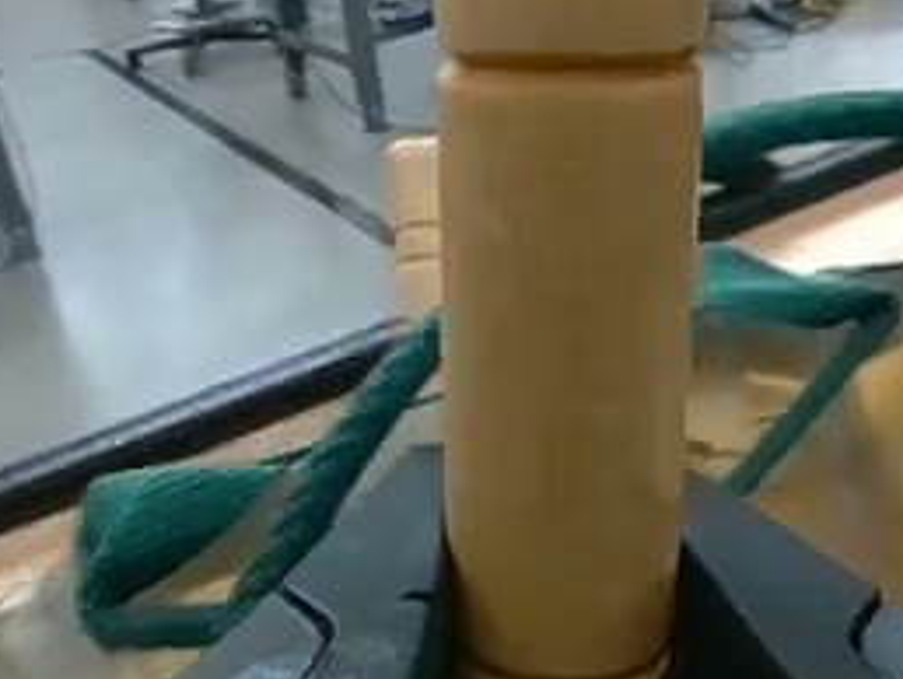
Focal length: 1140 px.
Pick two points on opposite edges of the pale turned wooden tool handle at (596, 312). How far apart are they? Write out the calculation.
Actual span ≈ 1.7 cm
Opposite edges: (444, 308), (689, 316)
Span in pixels = √((689 - 444)² + (316 - 308)²) = 245 px
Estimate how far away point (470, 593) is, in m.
0.085
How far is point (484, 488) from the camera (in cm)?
8.1
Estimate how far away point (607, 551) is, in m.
0.081
